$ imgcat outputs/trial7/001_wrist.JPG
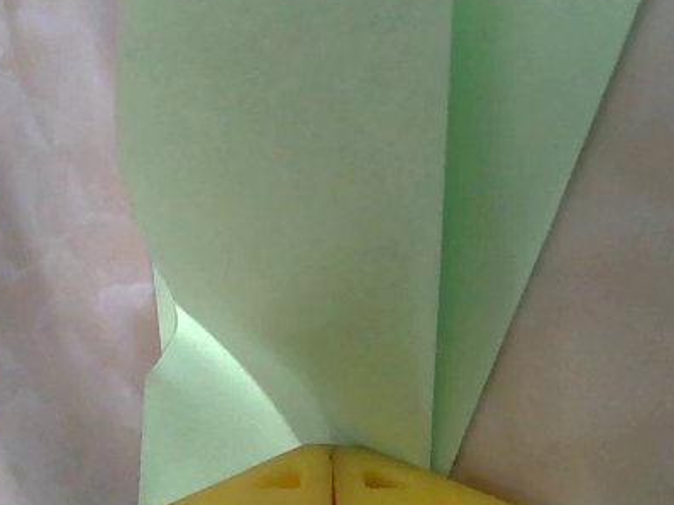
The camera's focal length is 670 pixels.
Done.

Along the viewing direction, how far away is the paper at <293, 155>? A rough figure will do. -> approximately 85 mm
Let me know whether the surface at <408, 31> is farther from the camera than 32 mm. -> yes
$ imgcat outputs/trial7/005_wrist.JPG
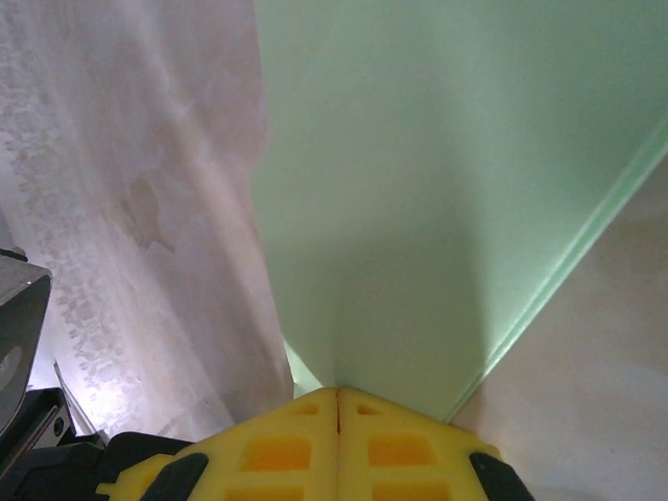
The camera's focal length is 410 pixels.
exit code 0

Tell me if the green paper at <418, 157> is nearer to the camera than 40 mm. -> no
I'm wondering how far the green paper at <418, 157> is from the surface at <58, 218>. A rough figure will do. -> approximately 292 mm
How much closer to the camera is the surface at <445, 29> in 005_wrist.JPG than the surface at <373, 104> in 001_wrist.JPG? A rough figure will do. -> 23 mm
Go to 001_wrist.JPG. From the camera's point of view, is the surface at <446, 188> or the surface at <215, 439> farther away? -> the surface at <215, 439>
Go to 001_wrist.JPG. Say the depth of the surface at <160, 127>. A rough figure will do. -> approximately 103 mm
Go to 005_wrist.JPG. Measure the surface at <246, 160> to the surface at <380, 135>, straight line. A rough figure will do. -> approximately 40 mm
